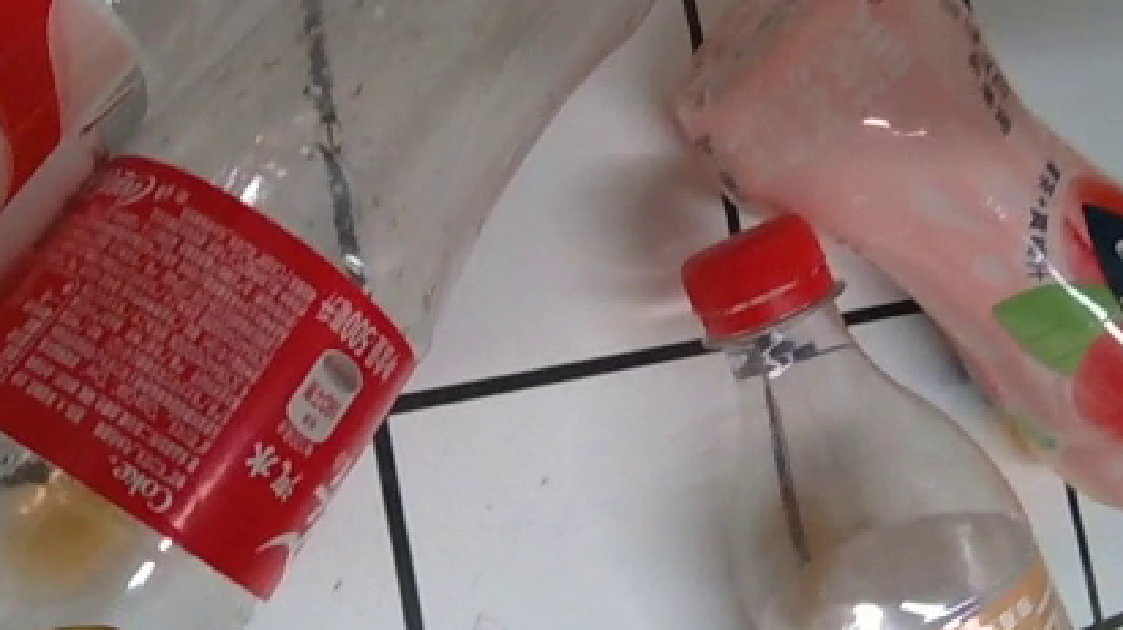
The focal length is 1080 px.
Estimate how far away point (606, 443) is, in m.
0.247
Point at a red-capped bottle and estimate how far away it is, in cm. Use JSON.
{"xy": [865, 574], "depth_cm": 22.2}
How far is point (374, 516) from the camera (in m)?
0.222
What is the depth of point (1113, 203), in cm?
24.4
